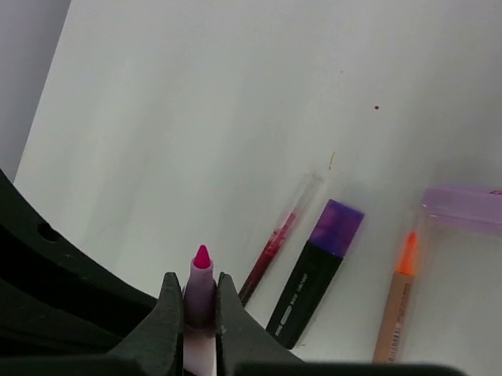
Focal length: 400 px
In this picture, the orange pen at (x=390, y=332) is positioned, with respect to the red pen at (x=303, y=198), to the right.
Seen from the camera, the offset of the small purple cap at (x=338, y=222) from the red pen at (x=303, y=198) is 0.6 inches right, 0.7 inches down and 1.3 inches back.
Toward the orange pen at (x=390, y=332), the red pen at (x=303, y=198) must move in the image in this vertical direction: down.
